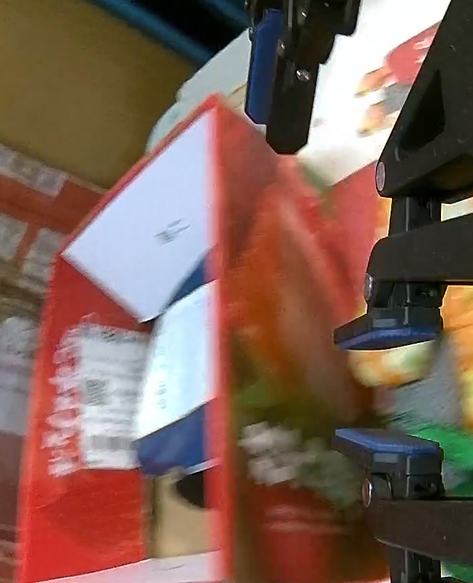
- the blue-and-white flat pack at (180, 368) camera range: 0.350 meters
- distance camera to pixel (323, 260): 0.322 meters
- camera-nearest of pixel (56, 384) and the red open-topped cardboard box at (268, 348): the red open-topped cardboard box at (268, 348)
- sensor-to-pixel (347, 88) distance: 0.438 meters
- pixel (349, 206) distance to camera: 0.382 meters
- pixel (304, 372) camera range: 0.255 meters
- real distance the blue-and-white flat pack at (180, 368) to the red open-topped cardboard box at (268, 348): 0.122 meters
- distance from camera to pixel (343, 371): 0.284 meters
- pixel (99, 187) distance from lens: 0.768 meters
